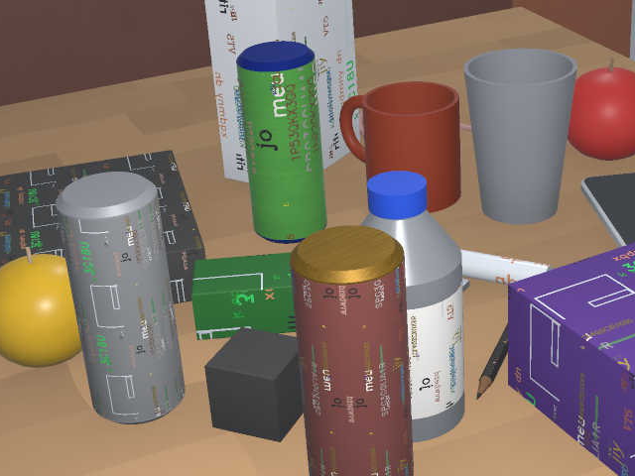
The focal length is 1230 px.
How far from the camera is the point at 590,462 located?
0.627 metres

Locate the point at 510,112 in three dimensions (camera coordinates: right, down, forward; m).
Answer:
(0.129, -0.084, 0.823)

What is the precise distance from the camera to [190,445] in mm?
664

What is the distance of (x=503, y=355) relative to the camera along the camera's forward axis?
711mm

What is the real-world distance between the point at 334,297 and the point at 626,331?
16.0cm

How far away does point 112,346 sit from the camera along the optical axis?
658 millimetres

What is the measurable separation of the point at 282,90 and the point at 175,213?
0.112 metres

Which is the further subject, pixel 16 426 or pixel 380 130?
pixel 380 130

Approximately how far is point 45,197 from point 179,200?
0.099 metres

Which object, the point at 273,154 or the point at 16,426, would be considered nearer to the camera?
the point at 16,426

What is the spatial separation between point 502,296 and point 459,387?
0.139 metres

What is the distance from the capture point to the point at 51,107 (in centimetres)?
115.1

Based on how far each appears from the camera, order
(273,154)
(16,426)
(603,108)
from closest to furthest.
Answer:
(16,426) → (273,154) → (603,108)

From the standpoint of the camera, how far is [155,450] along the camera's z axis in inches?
26.08

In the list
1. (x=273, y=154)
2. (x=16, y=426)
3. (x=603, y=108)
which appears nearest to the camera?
(x=16, y=426)

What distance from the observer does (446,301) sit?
0.623 metres

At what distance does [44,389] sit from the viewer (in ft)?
2.375

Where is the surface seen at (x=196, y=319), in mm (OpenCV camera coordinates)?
(-74, 50, 753)

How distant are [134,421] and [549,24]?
0.752m

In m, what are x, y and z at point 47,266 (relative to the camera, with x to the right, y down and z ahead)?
(-0.159, 0.017, 0.725)

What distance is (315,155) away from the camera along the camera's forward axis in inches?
33.30

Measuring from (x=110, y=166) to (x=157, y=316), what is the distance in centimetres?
28.3

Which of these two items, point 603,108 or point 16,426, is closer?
point 16,426
